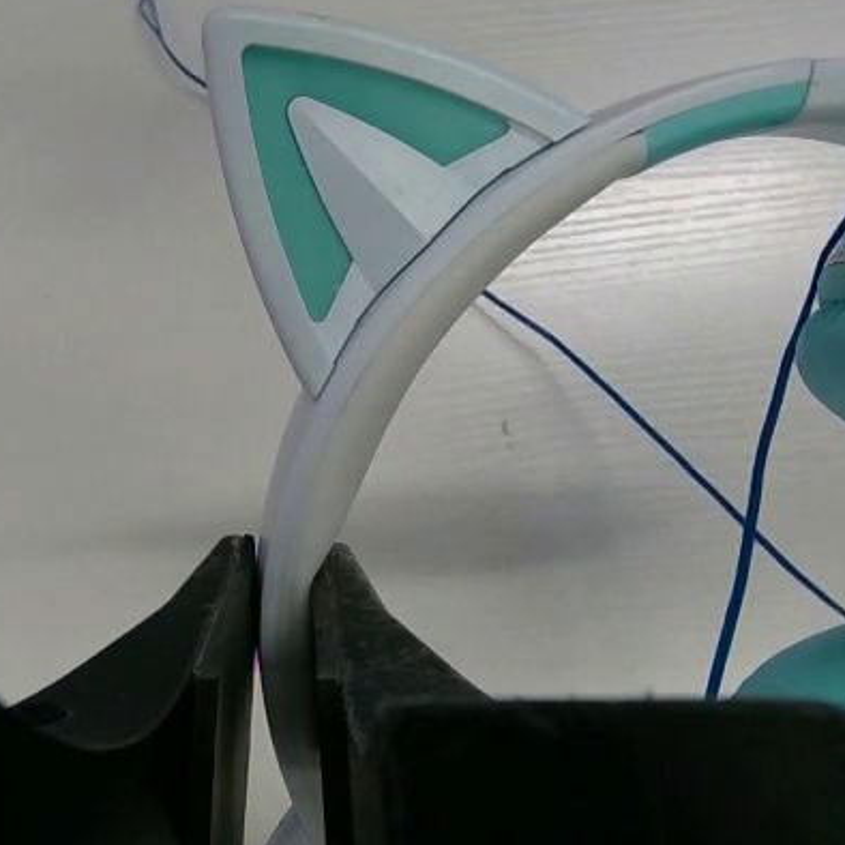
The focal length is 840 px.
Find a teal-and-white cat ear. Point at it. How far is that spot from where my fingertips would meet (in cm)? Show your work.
Where the fingertips would meet: pixel (286, 556), depth ~ 14.9 cm
Teal-and-white cat ear: pixel (359, 136), depth ~ 12.1 cm
Ahead = object depth - fingertip depth = 12.1 - 14.9 = -2.8 cm
Right of the fingertips ~ 1.2 cm
Down from the fingertips ~ -6.4 cm
Distance = sqrt(ahead**2 + right**2 + down**2) = sqrt((-2.8)**2 + 1.2**2 + (-6.4)**2) = 7.1 cm
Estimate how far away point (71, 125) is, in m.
0.35
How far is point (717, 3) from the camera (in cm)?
33.1
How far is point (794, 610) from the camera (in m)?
0.33
